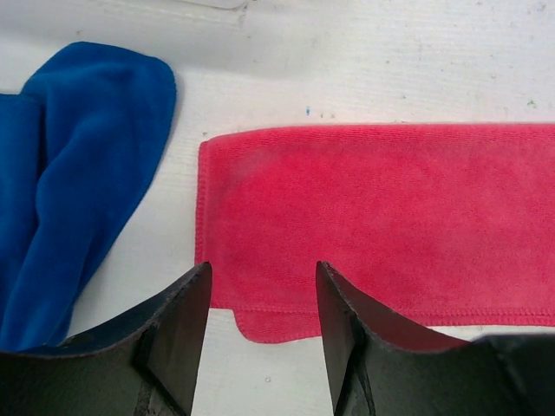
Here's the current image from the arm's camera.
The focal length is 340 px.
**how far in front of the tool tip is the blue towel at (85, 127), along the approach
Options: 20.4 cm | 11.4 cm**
11.4 cm

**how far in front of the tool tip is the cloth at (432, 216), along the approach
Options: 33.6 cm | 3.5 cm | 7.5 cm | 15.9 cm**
7.5 cm

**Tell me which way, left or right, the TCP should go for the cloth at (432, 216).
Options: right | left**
right

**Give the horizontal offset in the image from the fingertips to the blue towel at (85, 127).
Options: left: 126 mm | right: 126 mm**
left: 126 mm

